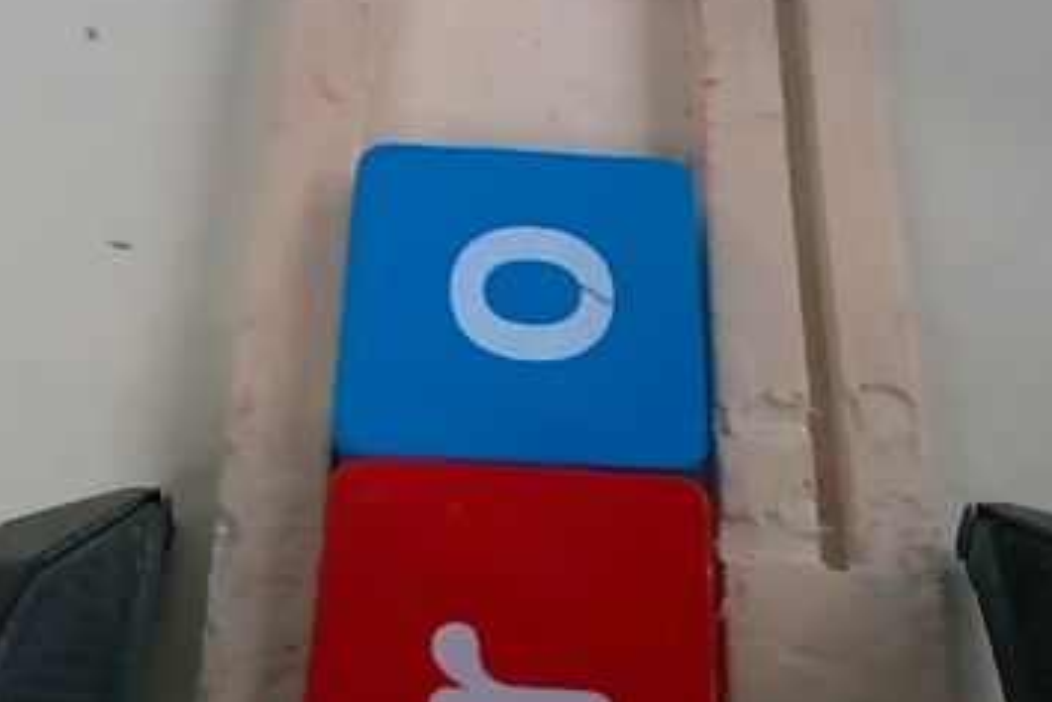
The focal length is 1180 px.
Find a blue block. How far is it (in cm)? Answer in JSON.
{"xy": [524, 319], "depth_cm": 10.0}
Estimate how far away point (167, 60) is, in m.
0.131
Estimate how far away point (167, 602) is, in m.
0.108
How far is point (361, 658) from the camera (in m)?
0.088
